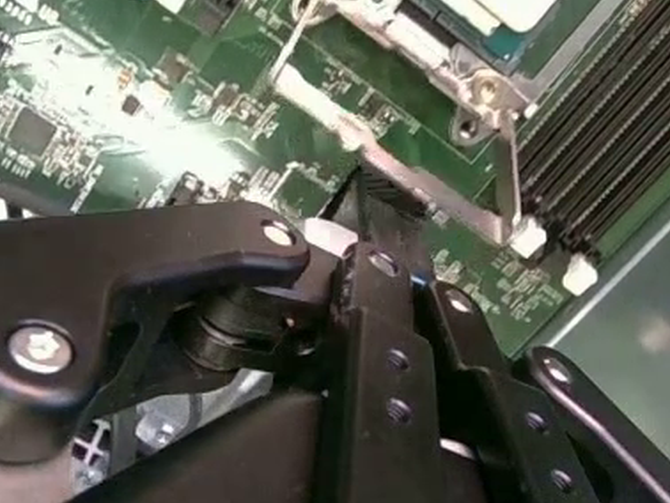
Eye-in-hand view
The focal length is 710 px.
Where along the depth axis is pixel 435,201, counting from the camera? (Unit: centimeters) approximately 19.9 centimeters
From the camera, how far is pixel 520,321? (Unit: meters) approximately 0.230 meters
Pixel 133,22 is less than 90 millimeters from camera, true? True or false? false
